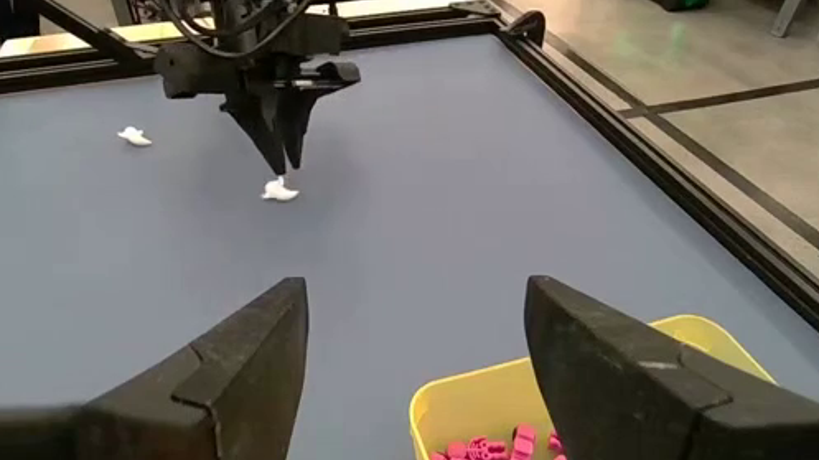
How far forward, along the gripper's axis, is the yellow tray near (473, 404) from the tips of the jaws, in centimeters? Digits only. 14.0
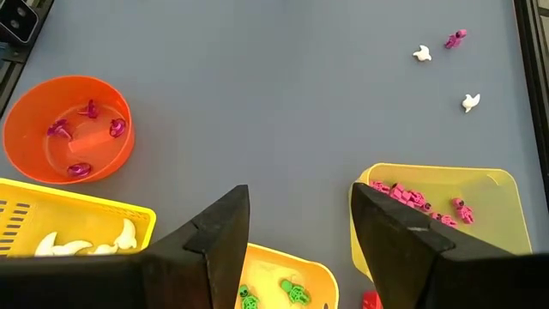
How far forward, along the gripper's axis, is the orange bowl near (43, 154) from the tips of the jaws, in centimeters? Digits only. 18.8
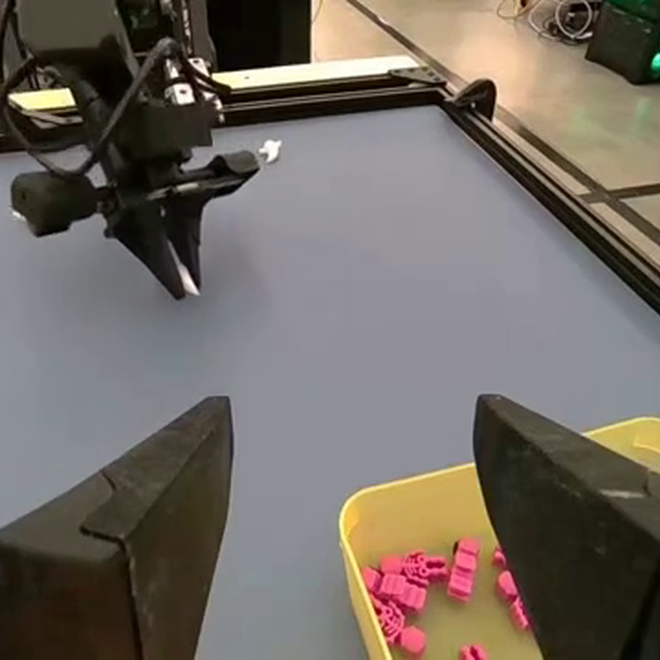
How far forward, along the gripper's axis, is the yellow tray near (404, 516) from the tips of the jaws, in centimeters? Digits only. 14.4
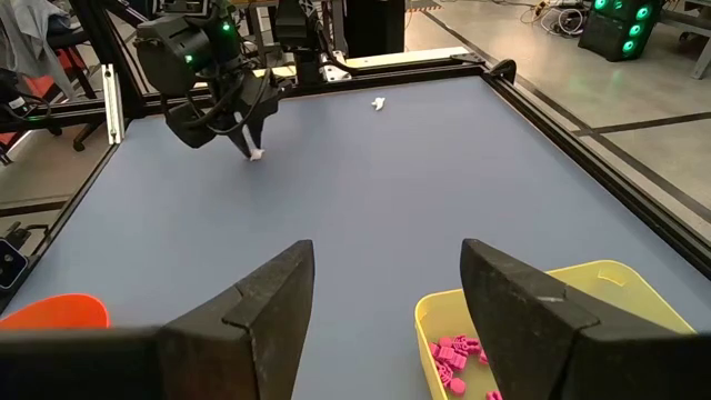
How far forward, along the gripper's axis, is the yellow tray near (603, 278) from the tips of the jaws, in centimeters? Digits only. 16.9
